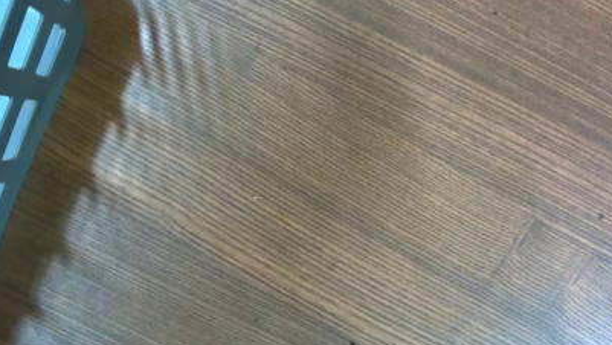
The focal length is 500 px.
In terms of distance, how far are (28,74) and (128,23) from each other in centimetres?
7.5

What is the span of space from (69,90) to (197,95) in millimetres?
64

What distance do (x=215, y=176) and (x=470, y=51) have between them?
0.462 ft

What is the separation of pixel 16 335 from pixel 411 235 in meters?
0.21

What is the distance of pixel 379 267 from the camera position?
254 mm

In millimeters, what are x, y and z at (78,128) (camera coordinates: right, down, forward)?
(-114, -22, 246)

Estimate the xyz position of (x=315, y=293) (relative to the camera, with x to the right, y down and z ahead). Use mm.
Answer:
(5, 63, 254)

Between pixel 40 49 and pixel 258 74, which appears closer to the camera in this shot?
pixel 40 49

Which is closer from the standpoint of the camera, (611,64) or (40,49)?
(40,49)

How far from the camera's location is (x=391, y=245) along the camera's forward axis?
10.00 inches

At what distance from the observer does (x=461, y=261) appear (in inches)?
10.07

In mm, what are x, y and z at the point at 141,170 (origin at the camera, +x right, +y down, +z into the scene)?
(-83, -1, 248)

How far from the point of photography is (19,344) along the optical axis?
9.80 inches

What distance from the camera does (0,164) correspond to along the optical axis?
0.624 feet

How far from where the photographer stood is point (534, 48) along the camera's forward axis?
0.25 metres

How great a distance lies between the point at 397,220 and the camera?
25.4 cm

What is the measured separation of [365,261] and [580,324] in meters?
0.12

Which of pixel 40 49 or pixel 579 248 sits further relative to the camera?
pixel 579 248

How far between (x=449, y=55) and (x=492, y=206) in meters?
0.08

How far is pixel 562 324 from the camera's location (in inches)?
10.19

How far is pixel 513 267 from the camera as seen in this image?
257 mm
